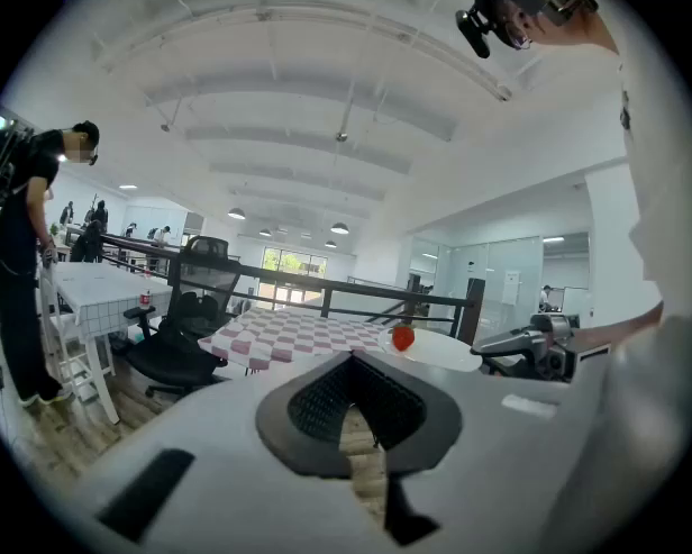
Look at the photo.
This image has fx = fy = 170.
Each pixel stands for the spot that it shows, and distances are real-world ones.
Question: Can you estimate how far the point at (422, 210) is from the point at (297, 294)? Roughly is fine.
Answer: They're about 6.1 meters apart.

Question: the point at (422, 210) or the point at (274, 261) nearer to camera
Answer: The point at (422, 210) is closer to the camera.

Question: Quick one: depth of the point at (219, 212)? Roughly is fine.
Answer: It's about 5.2 meters away.

